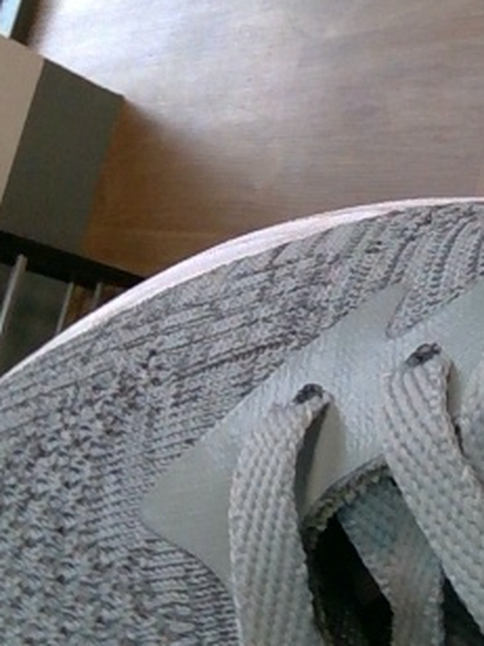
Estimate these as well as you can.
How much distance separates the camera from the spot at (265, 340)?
The spot at (265, 340) sits about 3.7 inches away.
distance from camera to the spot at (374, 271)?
Roughly 3.5 inches from the viewpoint.
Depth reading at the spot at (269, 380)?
I'd estimate 3.5 inches.
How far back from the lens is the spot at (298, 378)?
Roughly 3.4 inches from the viewpoint.
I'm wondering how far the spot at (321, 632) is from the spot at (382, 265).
My estimate is 1.5 inches.
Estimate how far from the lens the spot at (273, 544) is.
Roughly 3.0 inches from the viewpoint.
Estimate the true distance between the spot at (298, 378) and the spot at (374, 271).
Straight line: 0.6 inches.
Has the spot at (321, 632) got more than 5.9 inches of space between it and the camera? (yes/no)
No
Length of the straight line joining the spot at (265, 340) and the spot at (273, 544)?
About 1.0 inches apart.
